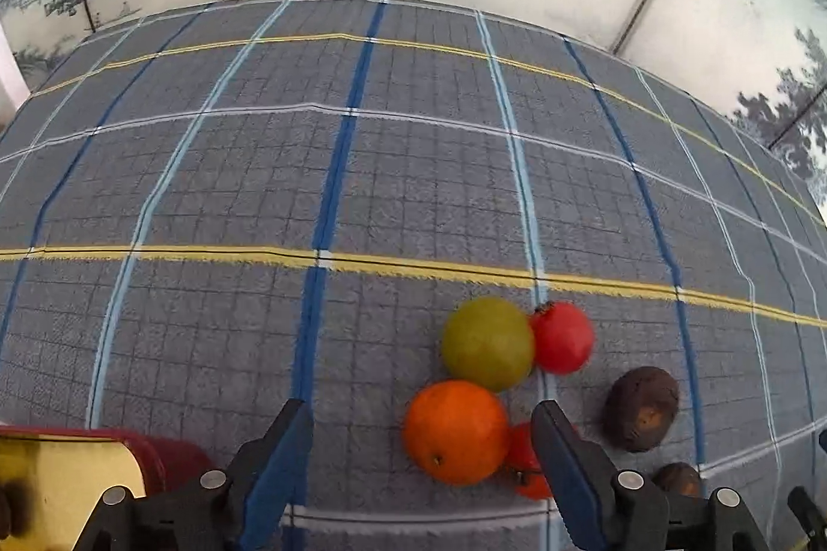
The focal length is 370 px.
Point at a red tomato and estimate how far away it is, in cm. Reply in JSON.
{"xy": [564, 337], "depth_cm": 13.8}
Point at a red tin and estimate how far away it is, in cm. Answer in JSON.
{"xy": [170, 456], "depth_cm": 9.2}
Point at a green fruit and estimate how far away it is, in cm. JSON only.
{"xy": [488, 343], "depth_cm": 12.8}
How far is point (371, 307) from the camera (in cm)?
15.7
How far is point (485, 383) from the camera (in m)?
0.132
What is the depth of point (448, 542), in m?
0.124
